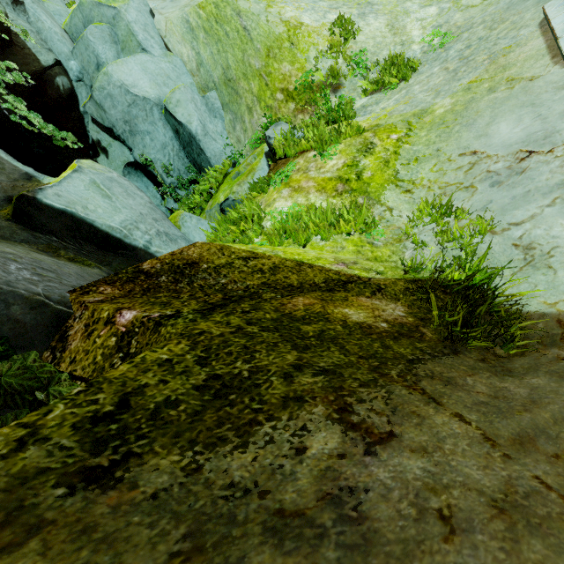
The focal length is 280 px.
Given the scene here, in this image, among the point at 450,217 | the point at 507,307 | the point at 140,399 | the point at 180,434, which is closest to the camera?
the point at 180,434

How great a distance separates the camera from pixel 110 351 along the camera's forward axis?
57.1 inches

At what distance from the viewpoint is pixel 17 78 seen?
5.66m

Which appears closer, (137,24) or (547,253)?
(547,253)

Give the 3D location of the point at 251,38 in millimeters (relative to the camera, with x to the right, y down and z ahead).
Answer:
(-934, -7486, 8664)

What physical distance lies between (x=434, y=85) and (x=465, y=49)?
1050 mm

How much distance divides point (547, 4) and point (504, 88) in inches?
80.8

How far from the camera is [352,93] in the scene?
25.8ft

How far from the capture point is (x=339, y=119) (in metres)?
6.68

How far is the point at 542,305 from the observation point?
2.38 metres

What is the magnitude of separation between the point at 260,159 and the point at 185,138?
162 inches

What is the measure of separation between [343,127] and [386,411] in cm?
574

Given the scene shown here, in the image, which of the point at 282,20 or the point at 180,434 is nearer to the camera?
the point at 180,434

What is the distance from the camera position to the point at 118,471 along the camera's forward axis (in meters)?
0.86

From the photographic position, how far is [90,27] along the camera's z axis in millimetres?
8445

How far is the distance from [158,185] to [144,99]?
305 cm

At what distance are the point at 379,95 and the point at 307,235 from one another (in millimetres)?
5694

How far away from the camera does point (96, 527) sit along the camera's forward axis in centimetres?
74

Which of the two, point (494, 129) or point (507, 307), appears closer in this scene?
point (507, 307)

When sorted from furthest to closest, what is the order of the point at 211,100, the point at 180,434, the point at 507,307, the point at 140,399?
the point at 211,100 > the point at 507,307 > the point at 140,399 > the point at 180,434

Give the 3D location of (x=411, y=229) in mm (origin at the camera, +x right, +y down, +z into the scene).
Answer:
(1556, -632, 3398)

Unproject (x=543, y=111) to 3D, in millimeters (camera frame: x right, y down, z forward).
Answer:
(3449, -2251, 3723)

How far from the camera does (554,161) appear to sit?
10.5 feet
